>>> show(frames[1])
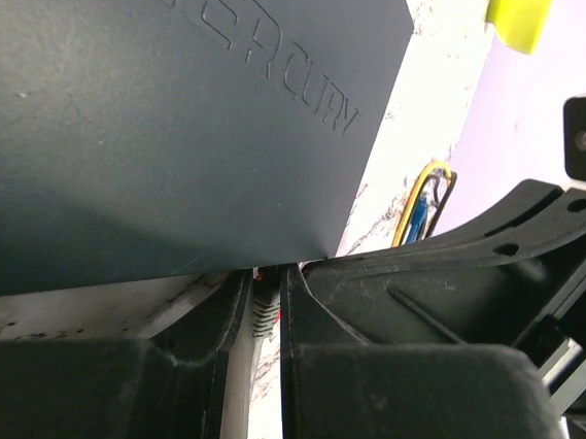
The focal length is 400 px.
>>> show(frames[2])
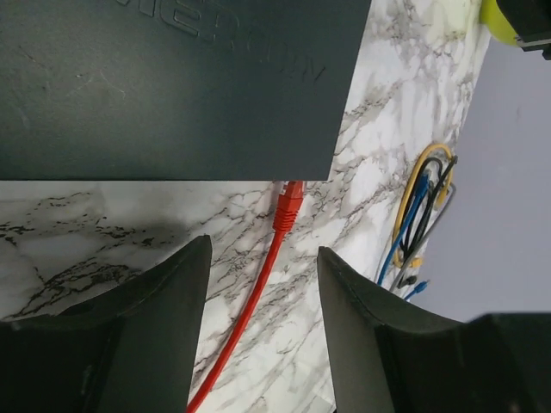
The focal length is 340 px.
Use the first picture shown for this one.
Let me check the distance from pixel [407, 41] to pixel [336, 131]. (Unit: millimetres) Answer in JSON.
{"result_mm": 56}
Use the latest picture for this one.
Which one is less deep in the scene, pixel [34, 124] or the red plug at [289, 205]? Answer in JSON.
{"result": "pixel [34, 124]"}
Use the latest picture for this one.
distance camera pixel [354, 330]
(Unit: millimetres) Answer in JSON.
{"result_mm": 82}
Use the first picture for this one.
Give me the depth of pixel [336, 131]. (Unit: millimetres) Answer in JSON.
{"result_mm": 122}
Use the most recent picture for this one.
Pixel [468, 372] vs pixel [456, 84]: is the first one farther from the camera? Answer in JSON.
{"result": false}
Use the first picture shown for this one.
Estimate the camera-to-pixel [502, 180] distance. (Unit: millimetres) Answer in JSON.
{"result_mm": 627}
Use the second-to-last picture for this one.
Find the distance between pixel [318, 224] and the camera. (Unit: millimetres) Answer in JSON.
{"result_mm": 138}
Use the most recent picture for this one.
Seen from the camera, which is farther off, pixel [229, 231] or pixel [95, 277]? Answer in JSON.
{"result": "pixel [229, 231]"}
